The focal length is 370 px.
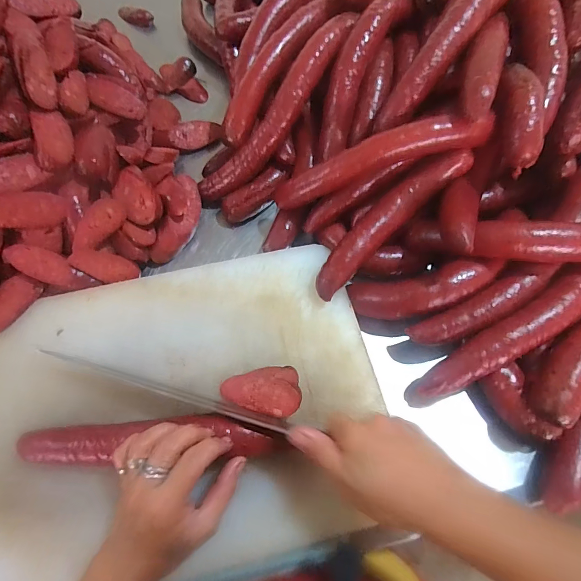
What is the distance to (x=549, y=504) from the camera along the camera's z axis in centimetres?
33.5

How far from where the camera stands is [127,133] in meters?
0.516

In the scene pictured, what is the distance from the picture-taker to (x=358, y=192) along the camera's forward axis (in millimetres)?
433

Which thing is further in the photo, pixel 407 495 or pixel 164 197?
pixel 164 197

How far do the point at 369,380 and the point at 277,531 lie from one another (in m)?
0.161

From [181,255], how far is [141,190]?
9.2 cm

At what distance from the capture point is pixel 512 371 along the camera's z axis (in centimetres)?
37.9

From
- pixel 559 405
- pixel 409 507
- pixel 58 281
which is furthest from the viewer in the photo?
pixel 58 281

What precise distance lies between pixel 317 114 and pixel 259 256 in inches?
7.72

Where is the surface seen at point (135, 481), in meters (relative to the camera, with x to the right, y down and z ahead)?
(-0.115, 0.142, 0.272)

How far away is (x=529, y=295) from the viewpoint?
0.377m

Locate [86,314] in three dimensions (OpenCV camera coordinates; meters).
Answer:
(-0.225, 0.027, 0.402)

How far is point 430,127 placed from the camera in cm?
37.5

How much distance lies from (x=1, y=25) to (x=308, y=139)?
16.34 inches

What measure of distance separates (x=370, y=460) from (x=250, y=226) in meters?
0.329

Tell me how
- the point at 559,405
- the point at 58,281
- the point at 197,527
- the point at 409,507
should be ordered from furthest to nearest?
the point at 58,281, the point at 559,405, the point at 197,527, the point at 409,507

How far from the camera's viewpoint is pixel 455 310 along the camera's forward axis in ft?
1.256

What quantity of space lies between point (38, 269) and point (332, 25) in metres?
0.449

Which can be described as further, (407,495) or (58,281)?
(58,281)

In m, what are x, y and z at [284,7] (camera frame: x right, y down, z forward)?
(-0.008, -0.370, 0.477)

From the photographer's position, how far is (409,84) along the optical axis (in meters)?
0.395

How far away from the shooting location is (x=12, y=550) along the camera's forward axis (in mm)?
312

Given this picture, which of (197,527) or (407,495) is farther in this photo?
(197,527)
